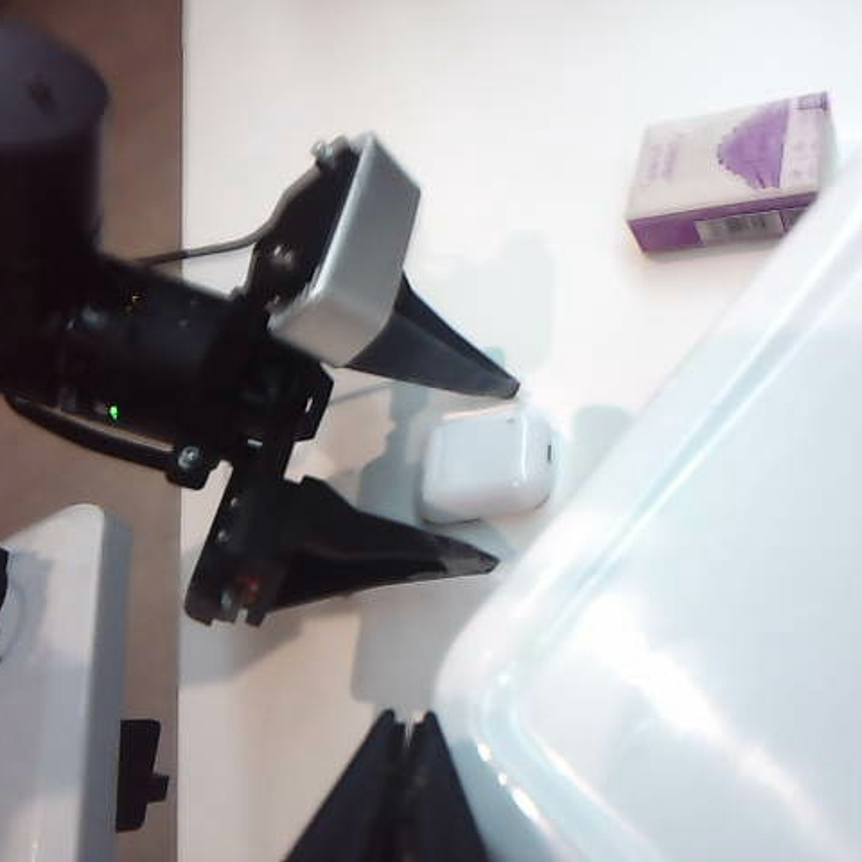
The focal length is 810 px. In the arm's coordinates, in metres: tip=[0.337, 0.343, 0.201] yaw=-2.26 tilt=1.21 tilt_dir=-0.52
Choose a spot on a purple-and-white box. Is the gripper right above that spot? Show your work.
Purple-and-white box: pixel (731, 175)
Going straight down, the gripper lands: below the image
Error right in the image ~ 0.050 m
Error up in the image ~ 0.242 m
Image right, in the arm's axes = (cos(yaw), sin(yaw)) = (cos(-2.26), sin(-2.26)) = (-0.636, -0.772)
Image up, in the arm's axes = (-sin(yaw), cos(yaw)) = (0.772, -0.636)
Move = error right * image right + error up * image up = 0.050 * (-0.636, -0.772) + 0.242 * (0.772, -0.636) = (0.155, -0.193) m
Target = tip + move = (0.337, 0.343) + (0.155, -0.193) = (0.492, 0.150) m
Length of the move = sqrt(0.155**2 + (-0.193)**2) = 0.248 m
Lined up (within 0.02 m)? 0.248 >= 0.02, so no
